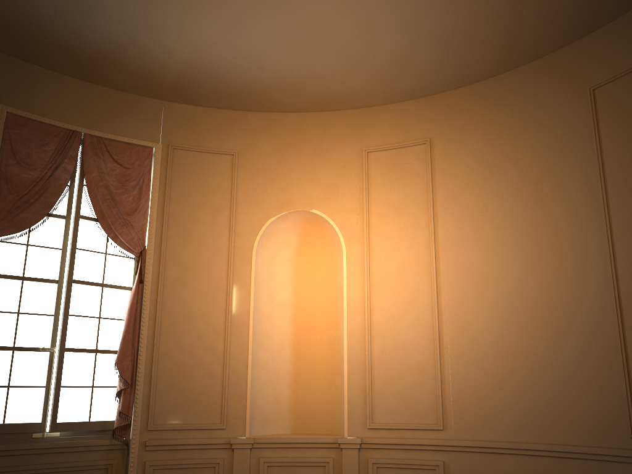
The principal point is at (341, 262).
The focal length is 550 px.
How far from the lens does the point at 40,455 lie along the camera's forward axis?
185 inches

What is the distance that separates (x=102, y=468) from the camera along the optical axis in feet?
16.3

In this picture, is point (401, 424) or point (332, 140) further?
point (332, 140)

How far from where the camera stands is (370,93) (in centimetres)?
559

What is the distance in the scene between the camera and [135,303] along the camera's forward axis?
16.7 feet

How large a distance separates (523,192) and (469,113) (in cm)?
104

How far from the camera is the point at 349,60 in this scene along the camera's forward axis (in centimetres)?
504

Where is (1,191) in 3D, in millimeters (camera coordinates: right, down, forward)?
(-2918, -612, 4700)

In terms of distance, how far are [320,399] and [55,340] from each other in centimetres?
256

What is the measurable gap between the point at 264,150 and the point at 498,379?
3295 mm

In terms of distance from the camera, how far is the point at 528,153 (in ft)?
16.1

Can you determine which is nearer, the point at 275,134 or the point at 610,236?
the point at 610,236

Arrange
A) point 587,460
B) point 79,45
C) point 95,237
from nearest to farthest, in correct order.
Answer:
point 587,460 → point 79,45 → point 95,237

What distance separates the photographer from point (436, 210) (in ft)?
17.5

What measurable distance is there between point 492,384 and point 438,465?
854 millimetres

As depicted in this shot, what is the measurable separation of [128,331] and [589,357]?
395 cm

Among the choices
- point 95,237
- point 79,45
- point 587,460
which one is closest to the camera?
point 587,460

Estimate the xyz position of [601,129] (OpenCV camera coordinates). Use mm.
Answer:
(2121, -1084, 4463)

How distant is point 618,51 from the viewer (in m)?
4.43

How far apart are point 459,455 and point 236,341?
232cm

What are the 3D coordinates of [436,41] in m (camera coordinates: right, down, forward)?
(0.83, -1.92, 4.77)

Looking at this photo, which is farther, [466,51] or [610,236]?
[466,51]

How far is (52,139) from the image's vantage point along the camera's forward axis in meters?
5.06
